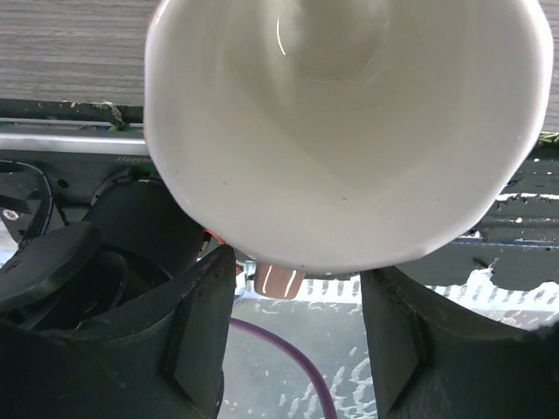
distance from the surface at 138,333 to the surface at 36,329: 7 centimetres
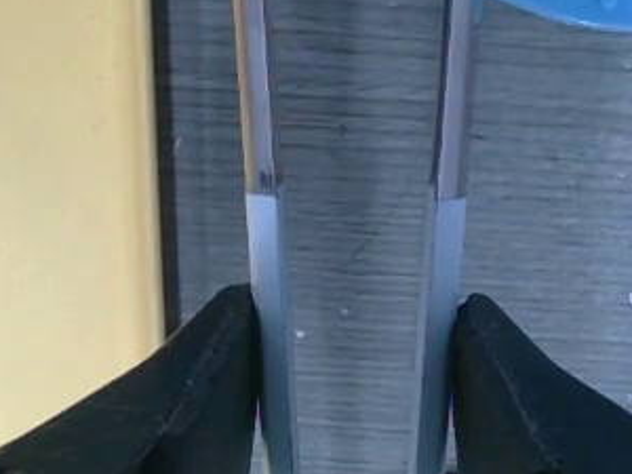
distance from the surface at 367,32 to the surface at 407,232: 4 centimetres
